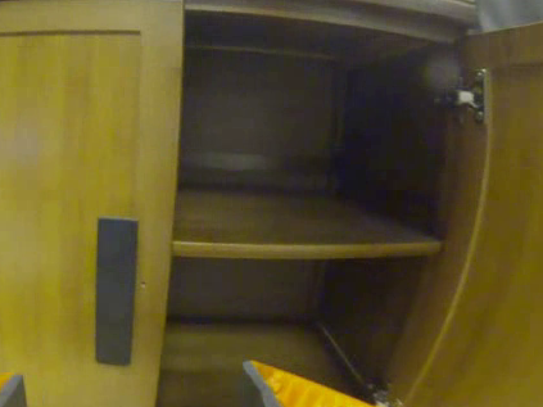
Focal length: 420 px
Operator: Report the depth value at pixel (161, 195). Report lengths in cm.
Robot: 33.1 cm
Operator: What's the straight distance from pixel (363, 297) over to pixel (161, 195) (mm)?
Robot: 389 mm
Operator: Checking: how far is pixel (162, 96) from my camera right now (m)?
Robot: 0.311 m
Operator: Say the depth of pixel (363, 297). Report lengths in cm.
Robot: 59.3 cm
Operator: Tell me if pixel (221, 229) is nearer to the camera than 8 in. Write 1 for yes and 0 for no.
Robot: 0
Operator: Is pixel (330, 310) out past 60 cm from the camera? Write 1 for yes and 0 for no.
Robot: 1
